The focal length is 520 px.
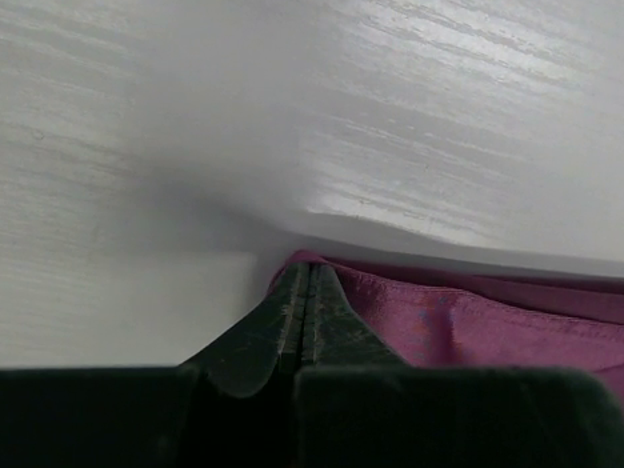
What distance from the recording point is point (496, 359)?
19.4 centimetres

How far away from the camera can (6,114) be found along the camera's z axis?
12.8 centimetres

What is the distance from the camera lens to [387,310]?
0.568 feet

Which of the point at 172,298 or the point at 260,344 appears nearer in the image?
the point at 260,344

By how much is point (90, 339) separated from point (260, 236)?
0.062m

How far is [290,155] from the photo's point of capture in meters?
0.146

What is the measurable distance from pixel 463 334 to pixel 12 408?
0.554 feet

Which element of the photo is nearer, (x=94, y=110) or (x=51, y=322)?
(x=94, y=110)

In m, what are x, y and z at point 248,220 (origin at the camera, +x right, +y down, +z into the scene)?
(-0.018, -0.004, 0.153)

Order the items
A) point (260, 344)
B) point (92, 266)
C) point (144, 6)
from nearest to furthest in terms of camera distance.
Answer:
point (260, 344) < point (144, 6) < point (92, 266)

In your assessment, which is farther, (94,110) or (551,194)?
(551,194)

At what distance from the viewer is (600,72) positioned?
5.92 inches

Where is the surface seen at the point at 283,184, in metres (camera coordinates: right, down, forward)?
(-0.008, -0.014, 0.150)

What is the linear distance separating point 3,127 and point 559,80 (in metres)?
0.151

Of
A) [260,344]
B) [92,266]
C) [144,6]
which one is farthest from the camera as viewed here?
[92,266]

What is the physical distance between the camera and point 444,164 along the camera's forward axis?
156mm

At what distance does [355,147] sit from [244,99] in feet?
0.111

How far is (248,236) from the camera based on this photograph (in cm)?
15.6

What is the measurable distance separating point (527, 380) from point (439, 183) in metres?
0.131

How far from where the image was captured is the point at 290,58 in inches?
5.24

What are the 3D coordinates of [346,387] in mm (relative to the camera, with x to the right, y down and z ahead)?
(2, 10, 33)

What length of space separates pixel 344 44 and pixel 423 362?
11.4cm

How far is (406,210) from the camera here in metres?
0.161
